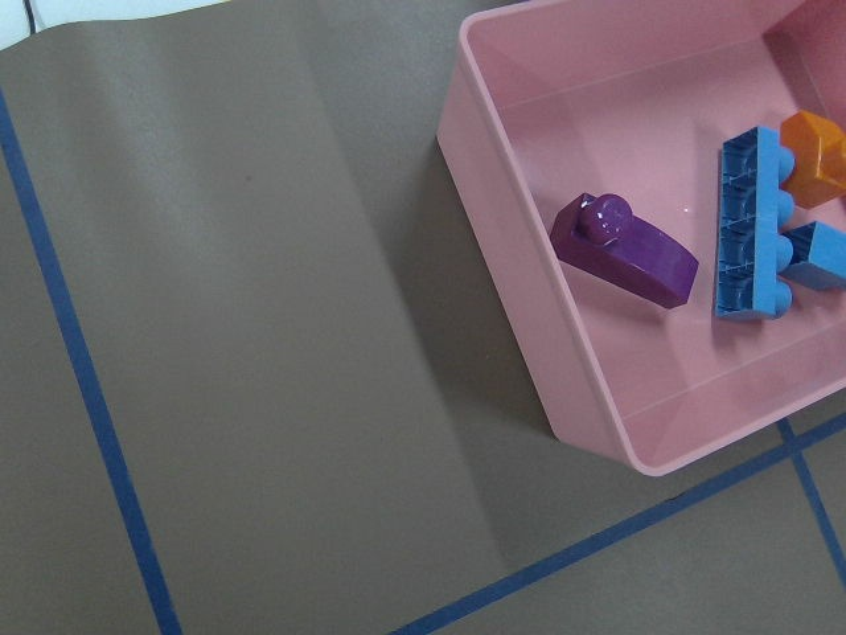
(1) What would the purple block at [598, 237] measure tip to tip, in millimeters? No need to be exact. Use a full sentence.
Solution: A ruler laid along the purple block at [598, 237] would read about 96 millimetres.
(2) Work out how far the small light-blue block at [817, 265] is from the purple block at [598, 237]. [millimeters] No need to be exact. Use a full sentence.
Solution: The direct distance between the small light-blue block at [817, 265] and the purple block at [598, 237] works out to 166 millimetres.
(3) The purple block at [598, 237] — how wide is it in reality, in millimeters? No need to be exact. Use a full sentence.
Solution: In reality, the purple block at [598, 237] is 43 millimetres wide.
